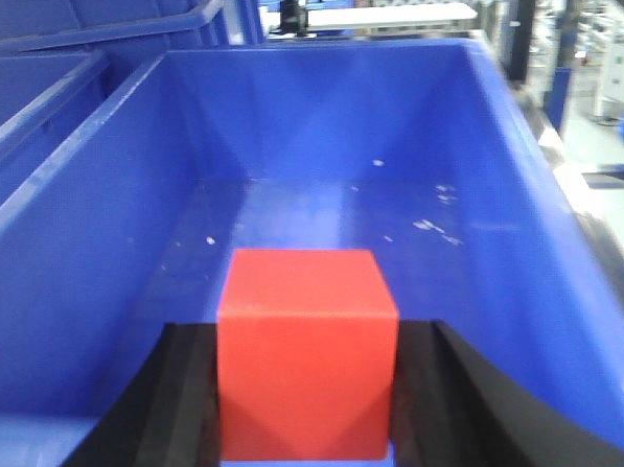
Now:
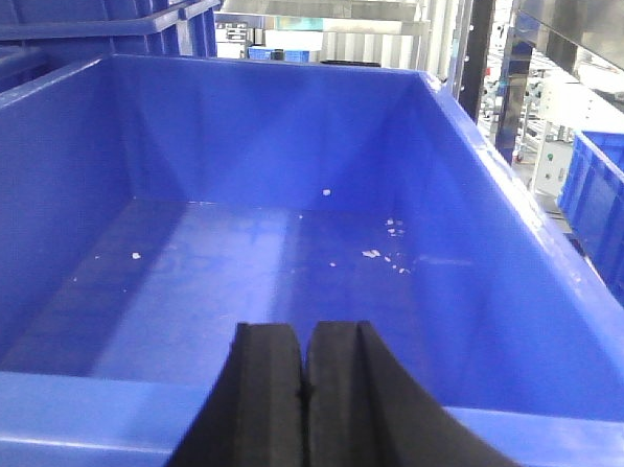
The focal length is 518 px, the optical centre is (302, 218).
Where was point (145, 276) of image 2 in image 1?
[222, 262]
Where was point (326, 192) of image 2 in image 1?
[378, 163]
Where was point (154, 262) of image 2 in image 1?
[227, 248]
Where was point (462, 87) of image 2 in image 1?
[515, 23]
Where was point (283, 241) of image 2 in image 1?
[341, 217]
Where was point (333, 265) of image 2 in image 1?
[389, 240]
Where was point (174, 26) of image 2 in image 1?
[220, 10]
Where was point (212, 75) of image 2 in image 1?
[263, 63]
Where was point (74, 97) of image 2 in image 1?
[143, 106]
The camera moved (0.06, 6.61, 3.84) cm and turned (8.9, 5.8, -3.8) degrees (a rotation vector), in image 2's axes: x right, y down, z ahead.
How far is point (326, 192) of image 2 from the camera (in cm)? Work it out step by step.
In image 1: (378, 163)
Lens distortion: small
With the camera's turn undone = (378, 163) rotated by (-8.9, -5.8, 3.8) degrees = (326, 247)
Disparity in y = 247 - 192 = 55 px
Pixels from centre = 247 - 218 = 29 px
Depth = (focal length * move down - pixels from centre * move ahead) / disparity = (518 * 6.61 - 29 * 3.84) / 55 = (3423.98 - 111.36) / 55 = 3312.62 / 55 = 60.2 cm
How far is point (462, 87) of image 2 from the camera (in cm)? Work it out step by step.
In image 1: (515, 23)
Lens distortion: small
With the camera's turn undone = (515, 23) rotated by (-8.9, -5.8, 3.8) degrees = (457, 127)
Disparity in y = 127 - 87 = 40 px
Pixels from centre = 127 - 218 = -91 px
Depth = (focal length * move down - pixels from centre * move ahead) / disparity = (518 * 6.61 - (-91) * 3.84) / 40 = (3423.98 - (-349.44)) / 40 = 3773.42 / 40 = 94.3 cm
